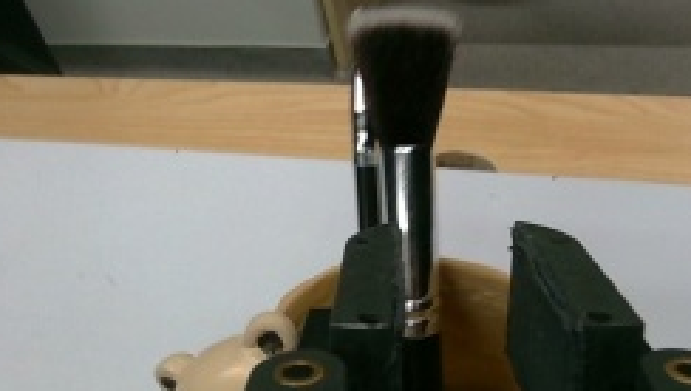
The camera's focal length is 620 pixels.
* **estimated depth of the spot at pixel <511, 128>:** 34cm
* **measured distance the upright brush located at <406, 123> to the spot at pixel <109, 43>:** 169cm
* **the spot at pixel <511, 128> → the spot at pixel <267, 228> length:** 15cm
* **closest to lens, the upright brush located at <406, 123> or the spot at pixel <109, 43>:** The upright brush located at <406, 123>
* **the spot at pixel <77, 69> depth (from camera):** 171cm
